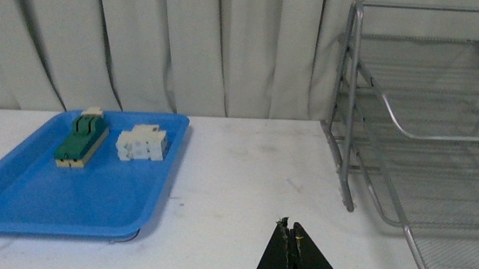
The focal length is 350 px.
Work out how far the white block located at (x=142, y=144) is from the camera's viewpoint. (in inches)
Estimated at 23.0 inches.

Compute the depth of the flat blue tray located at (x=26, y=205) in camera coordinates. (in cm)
Depth: 49.2 centimetres.

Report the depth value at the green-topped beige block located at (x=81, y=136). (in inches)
Close to 24.0 inches.

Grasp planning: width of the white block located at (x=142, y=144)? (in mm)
Approximately 82 millimetres.

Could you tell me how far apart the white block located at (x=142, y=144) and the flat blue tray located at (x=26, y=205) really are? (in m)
That's roughly 0.188 metres.

